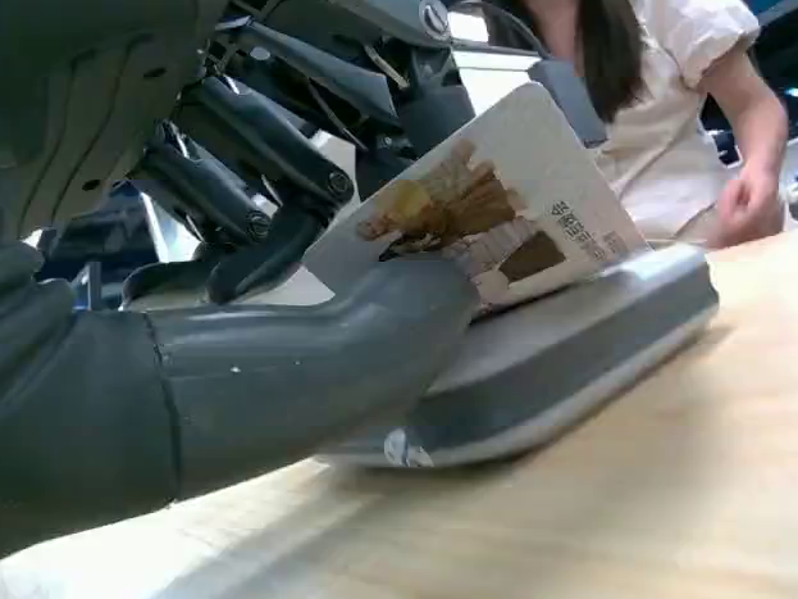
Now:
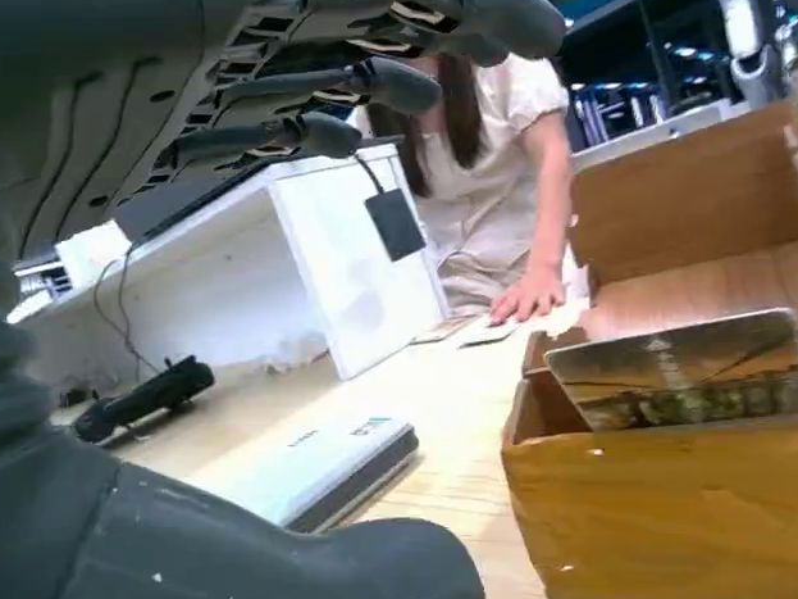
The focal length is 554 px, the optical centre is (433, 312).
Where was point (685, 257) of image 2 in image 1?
out of view
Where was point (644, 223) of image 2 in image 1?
out of view
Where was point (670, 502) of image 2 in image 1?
out of view
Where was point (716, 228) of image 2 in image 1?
out of view
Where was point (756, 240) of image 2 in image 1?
out of view
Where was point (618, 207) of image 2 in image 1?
out of view
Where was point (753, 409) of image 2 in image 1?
out of view
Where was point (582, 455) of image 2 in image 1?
out of view
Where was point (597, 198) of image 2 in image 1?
out of view
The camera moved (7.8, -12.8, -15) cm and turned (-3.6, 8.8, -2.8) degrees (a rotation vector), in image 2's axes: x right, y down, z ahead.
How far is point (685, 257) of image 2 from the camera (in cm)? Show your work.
Same point in image 1: out of view, so can't triangulate
Estimated depth ≈ 27.0 cm
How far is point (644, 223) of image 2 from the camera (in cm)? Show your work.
Same point in image 1: out of view, so can't triangulate
Estimated depth ≈ 27.3 cm
